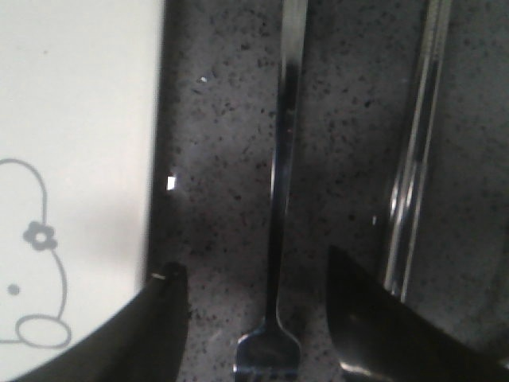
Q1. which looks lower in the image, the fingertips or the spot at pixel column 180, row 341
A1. the spot at pixel column 180, row 341

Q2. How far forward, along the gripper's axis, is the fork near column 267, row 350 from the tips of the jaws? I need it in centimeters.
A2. 2.3

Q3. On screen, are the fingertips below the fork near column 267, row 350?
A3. no

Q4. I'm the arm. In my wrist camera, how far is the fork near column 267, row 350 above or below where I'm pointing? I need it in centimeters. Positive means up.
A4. -4.4

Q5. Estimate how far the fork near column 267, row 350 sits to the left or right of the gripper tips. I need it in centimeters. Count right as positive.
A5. 0.3

